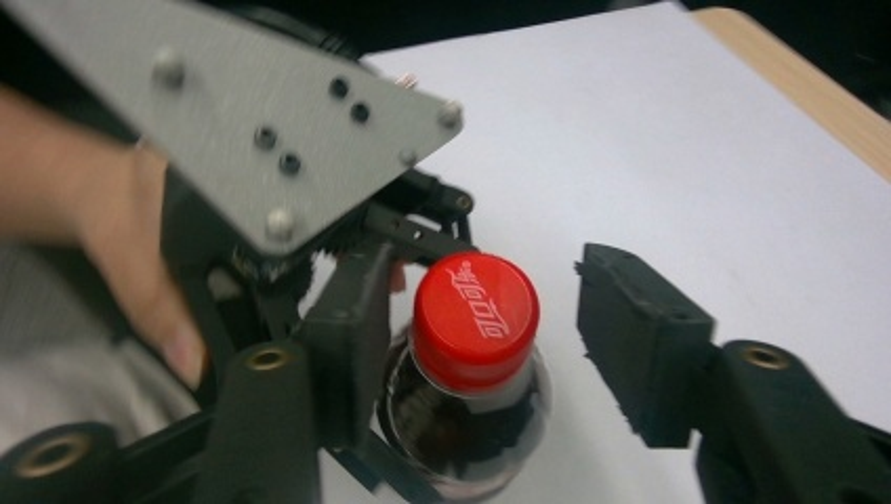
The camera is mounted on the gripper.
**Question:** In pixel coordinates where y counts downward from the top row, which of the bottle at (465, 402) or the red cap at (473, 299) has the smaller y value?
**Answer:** The red cap.

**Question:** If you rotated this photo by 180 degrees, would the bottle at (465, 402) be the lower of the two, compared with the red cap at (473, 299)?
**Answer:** No.

